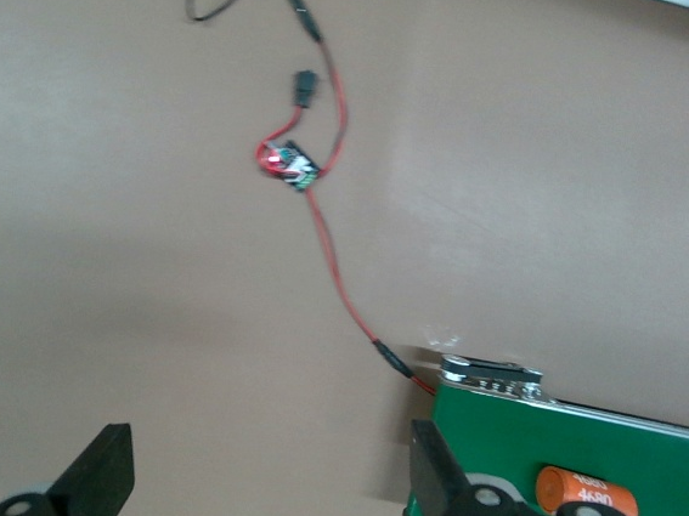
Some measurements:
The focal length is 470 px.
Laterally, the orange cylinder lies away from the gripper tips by 26.4cm to the right.
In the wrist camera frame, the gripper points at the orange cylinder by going down.
